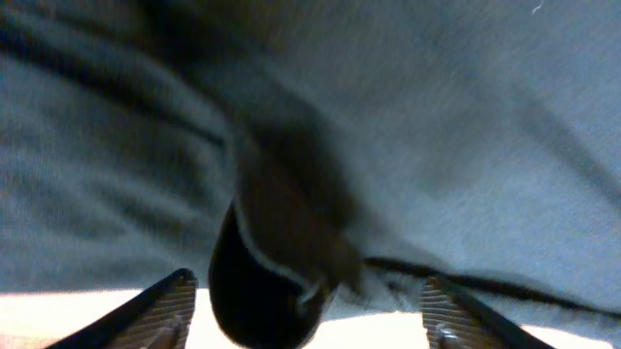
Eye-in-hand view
Checking: how far is the spot at pixel [287, 89] from my camera right now?
Answer:
102 mm
Checking: how far is the spot at pixel [557, 209] from my camera right now?
Answer:
147 mm
Checking: how far is the spot at pixel [395, 20] from my camera right now?
Answer:
94 mm
Checking: how far is the spot at pixel [567, 220] from my camera right now?
Answer:
151 mm
Checking: how far is the spot at pixel [519, 38] from my camera right now?
Answer:
101 mm
